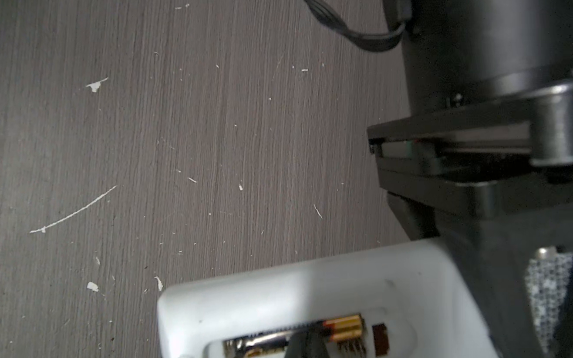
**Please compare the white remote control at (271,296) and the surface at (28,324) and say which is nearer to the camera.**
white remote control at (271,296)

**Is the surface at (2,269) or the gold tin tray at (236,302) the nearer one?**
Not in view

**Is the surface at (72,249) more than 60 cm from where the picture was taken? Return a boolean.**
False

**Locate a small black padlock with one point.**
Can't see any small black padlock

